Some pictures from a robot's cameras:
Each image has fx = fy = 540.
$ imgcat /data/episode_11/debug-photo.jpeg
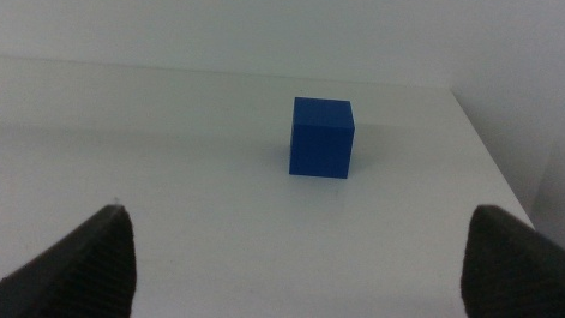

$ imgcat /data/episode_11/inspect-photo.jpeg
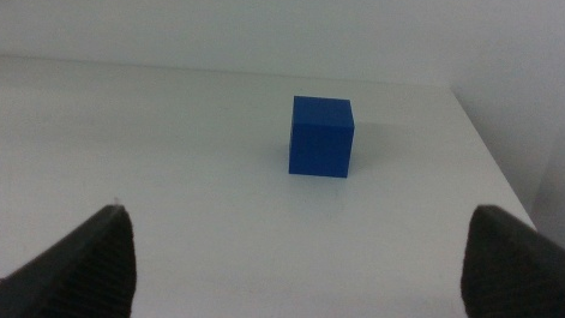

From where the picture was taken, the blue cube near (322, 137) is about 441 millimetres away.
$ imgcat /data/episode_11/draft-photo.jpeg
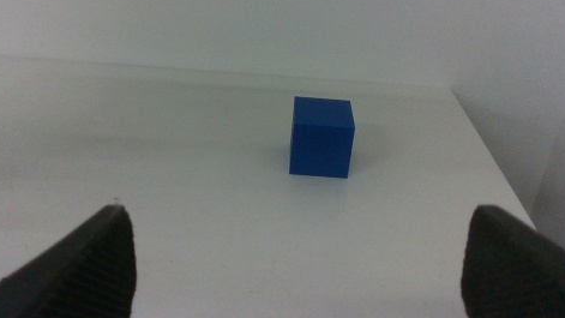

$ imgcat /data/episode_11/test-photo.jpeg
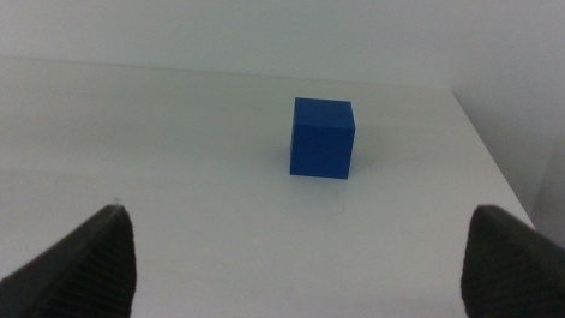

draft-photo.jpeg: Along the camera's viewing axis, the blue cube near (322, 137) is 442 millimetres out.
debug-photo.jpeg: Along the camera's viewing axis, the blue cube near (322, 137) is 441 millimetres out.
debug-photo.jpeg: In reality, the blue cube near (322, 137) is 49 millimetres wide.
